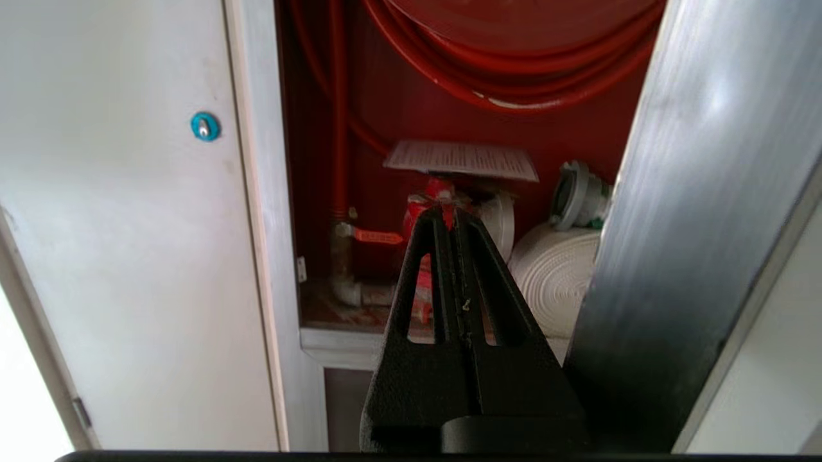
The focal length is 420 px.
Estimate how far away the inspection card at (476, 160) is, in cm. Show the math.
Actual size ≈ 19.7 cm
Edge pixels: (390, 153), (533, 165)
Size in the image = √((533 - 390)² + (165 - 153)²) = 144 px
Depth = focal length · actual size / size in the image = 420 · 19.7 / 144 = 57.5 cm
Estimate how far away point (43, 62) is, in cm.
69.4
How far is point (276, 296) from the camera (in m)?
0.613
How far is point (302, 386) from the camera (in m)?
0.707
